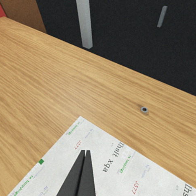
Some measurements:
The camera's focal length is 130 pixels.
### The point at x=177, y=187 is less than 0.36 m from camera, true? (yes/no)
Yes.

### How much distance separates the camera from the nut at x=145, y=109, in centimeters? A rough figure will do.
Approximately 34 cm.

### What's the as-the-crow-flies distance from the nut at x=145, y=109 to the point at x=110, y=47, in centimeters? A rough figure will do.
Approximately 160 cm.

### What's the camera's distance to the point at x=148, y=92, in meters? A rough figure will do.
Approximately 0.38 m.

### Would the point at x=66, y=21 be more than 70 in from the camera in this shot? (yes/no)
Yes.

